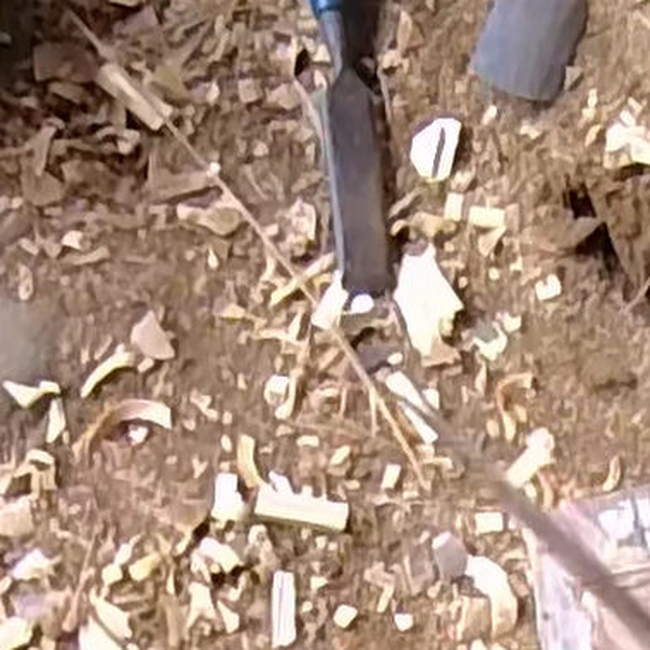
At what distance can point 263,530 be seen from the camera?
0.48 metres

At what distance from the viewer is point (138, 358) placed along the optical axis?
500 millimetres

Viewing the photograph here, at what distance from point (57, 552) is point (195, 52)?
22.9 cm

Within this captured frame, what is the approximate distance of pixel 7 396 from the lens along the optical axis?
49.7 centimetres

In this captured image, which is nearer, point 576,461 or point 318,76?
point 576,461

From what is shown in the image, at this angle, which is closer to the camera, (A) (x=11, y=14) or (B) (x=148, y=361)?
(B) (x=148, y=361)

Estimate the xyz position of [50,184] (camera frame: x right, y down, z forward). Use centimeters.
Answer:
(-11.9, -6.1, 53.3)

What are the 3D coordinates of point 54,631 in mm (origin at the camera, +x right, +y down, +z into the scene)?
(-106, 121, 476)

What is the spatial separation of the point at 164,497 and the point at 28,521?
2.22 inches

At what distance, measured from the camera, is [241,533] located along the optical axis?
1.585ft

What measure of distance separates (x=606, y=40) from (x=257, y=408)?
22.6 centimetres

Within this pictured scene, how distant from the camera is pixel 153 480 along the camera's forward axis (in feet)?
1.61

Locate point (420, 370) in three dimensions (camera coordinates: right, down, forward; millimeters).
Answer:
(40, 19, 498)

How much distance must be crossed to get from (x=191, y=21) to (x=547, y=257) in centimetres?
19.7

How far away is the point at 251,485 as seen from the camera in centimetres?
48.9

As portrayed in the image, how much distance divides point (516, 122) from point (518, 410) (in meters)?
0.13

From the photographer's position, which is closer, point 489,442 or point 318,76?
point 489,442

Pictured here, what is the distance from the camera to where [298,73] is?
544mm

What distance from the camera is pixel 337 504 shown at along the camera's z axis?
0.48 meters

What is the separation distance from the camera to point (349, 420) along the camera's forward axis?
49.3cm

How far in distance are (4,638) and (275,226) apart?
0.659 ft
